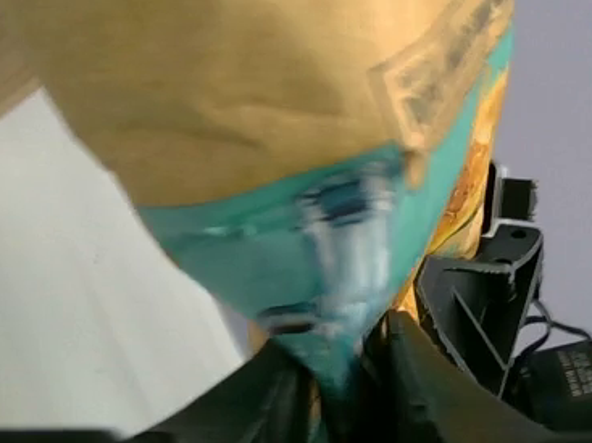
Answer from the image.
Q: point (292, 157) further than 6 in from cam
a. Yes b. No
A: b. No
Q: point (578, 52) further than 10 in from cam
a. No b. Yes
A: b. Yes
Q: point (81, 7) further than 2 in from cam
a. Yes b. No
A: a. Yes
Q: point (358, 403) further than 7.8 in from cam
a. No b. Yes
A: a. No
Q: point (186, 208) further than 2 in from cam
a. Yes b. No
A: a. Yes
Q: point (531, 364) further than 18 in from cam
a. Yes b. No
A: b. No
